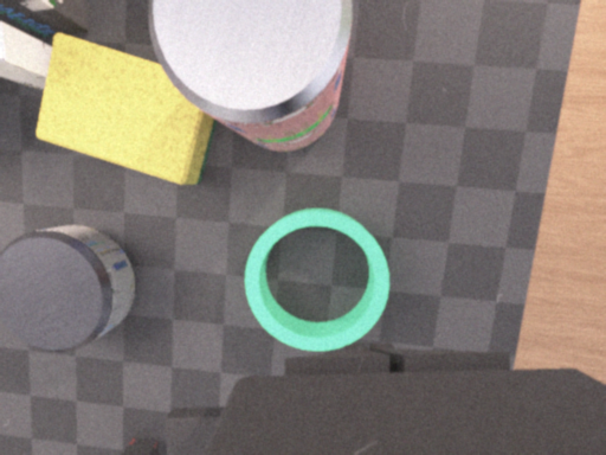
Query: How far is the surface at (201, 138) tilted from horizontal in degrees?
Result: 89
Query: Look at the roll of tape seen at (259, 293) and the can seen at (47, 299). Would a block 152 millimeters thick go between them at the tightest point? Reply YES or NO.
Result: NO.
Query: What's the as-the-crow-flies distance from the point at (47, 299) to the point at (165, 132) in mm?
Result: 136
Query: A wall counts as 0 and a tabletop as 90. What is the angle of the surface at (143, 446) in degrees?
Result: 0
